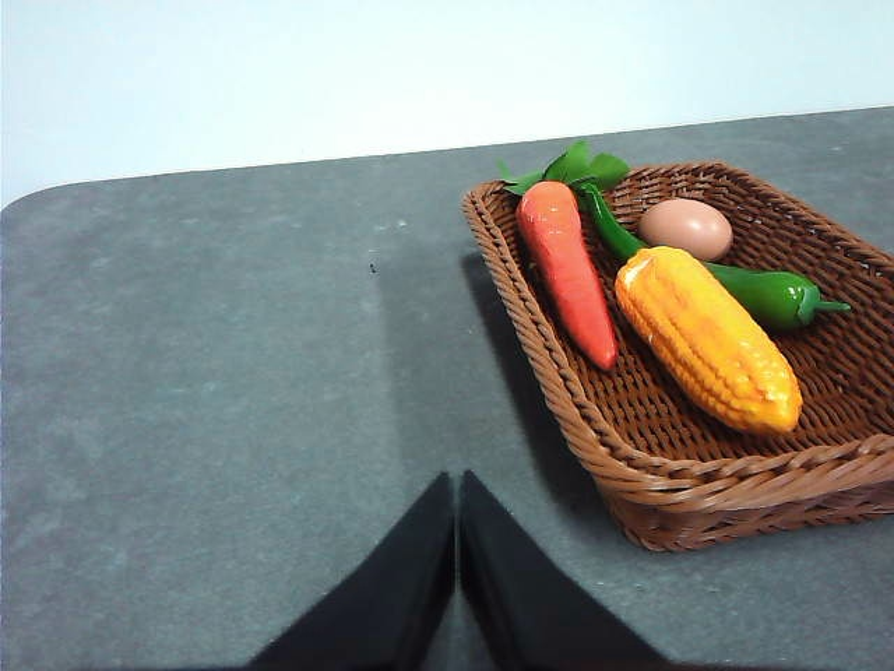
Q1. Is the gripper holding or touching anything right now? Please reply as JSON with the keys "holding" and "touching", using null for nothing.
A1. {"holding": null, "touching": null}

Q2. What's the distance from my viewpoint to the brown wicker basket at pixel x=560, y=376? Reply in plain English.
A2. Roughly 24.8 centimetres.

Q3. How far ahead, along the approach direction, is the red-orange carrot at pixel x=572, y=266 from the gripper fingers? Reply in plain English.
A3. 24.8 centimetres along the approach axis.

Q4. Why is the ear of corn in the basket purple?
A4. The corn isn't purple; it is yellow.

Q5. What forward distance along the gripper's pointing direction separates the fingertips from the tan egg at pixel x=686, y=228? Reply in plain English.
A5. About 29.8 centimetres.

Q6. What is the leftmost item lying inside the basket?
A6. It is an orange-red carrot with green leaves at its top.

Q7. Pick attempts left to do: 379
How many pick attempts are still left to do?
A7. 379 pick attempts

